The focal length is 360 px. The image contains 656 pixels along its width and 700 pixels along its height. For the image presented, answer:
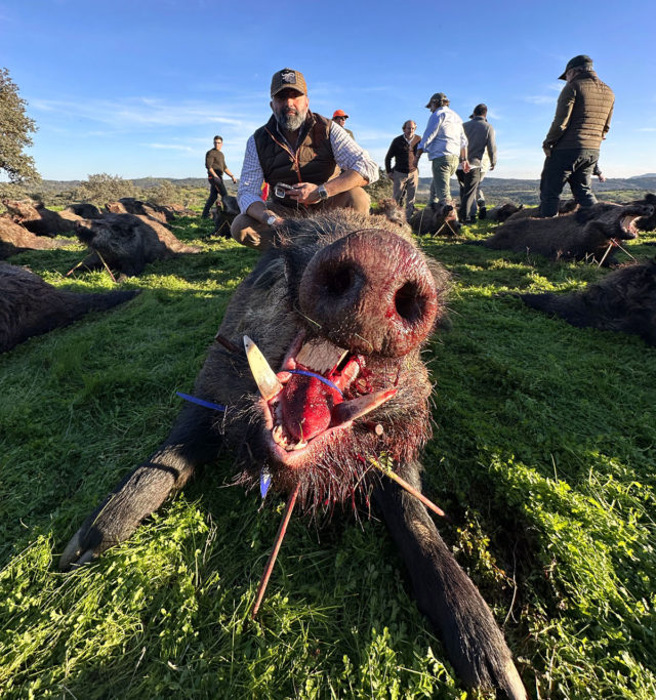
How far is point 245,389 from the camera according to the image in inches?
74.1

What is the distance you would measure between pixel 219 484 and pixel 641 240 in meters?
11.6

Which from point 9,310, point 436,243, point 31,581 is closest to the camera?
point 31,581

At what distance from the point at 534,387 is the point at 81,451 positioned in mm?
3591

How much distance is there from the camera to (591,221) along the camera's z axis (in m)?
7.05

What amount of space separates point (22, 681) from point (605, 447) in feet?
10.8

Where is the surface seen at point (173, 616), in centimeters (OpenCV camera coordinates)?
(-66, 113, 152)

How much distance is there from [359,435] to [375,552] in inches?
25.1

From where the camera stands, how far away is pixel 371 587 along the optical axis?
1668mm

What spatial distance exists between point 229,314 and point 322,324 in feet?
5.68

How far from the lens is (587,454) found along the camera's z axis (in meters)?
2.35

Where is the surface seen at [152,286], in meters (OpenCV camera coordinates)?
(-3.35, -1.21, 6.80)

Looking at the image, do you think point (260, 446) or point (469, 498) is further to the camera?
point (469, 498)

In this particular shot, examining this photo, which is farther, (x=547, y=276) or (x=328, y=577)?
(x=547, y=276)

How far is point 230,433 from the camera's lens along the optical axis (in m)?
1.95

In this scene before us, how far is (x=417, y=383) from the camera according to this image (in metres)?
2.05

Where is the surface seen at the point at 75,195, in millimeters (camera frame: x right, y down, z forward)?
(-20098, -12312, 28375)

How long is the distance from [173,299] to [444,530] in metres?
5.38

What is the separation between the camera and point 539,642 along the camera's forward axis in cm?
145

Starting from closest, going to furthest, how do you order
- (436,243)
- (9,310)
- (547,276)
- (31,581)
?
(31,581)
(9,310)
(547,276)
(436,243)

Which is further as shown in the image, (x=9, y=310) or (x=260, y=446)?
(x=9, y=310)

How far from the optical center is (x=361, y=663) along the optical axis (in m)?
1.34

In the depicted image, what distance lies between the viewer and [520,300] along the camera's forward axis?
17.6ft
